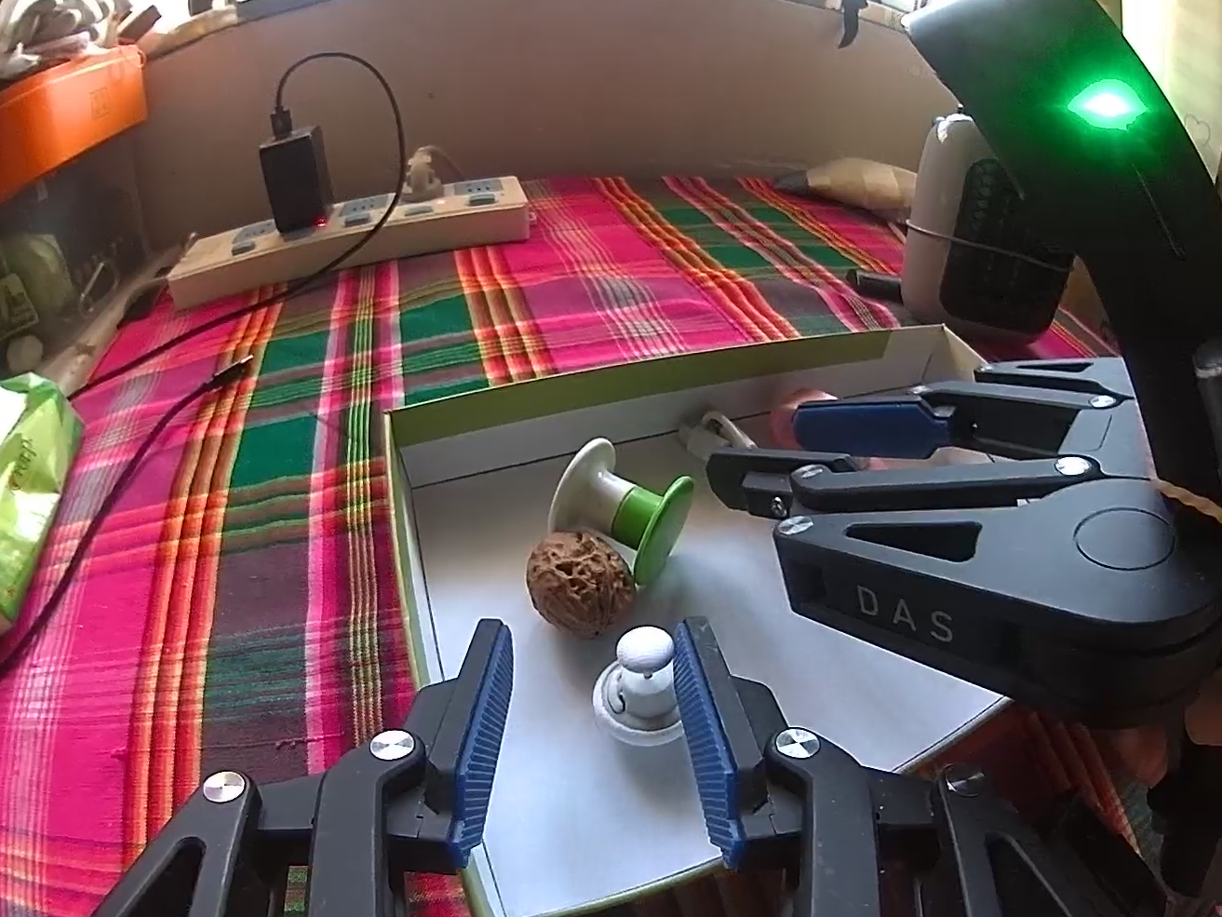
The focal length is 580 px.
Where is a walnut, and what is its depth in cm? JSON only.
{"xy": [582, 585], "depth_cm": 14.3}
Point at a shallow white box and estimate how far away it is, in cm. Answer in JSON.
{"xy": [592, 819], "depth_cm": 12.2}
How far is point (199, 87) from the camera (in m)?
0.32
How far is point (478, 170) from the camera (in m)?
0.45
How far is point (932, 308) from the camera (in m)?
0.28
